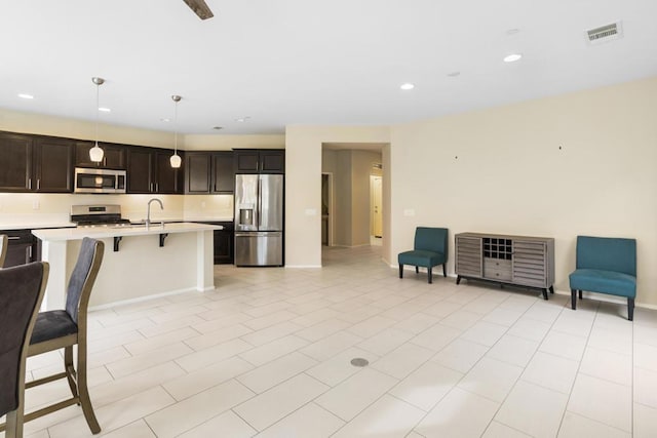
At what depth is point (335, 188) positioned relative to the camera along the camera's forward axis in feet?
30.3

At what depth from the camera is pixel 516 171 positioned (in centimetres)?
485

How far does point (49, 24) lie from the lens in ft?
9.05

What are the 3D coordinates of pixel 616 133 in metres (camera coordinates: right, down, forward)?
(3.55, -1.05, 4.08)

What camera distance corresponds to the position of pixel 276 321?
347 cm

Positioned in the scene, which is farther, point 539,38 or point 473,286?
point 473,286

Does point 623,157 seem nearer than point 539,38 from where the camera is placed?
No

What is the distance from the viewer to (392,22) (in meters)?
2.72

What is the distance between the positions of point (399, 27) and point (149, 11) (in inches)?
79.4

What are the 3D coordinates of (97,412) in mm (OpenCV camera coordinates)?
(-1369, 1147, 1956)

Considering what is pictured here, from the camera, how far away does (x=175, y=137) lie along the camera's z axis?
23.0ft

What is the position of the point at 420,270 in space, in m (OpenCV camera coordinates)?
(1.64, 0.92, 5.90)

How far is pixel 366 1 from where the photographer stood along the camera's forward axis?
246cm

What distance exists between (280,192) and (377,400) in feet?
15.4

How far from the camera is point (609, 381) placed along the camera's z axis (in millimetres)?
2336

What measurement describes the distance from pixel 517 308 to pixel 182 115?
18.8ft

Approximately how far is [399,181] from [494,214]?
1.74m

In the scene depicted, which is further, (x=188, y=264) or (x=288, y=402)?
(x=188, y=264)

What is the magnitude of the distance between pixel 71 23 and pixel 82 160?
3658mm

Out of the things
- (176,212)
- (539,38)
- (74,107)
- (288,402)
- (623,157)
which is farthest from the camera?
(176,212)

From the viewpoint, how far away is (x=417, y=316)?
3.62 m

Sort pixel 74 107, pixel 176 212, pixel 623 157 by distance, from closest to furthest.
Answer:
pixel 623 157
pixel 74 107
pixel 176 212

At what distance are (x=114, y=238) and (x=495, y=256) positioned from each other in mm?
4967
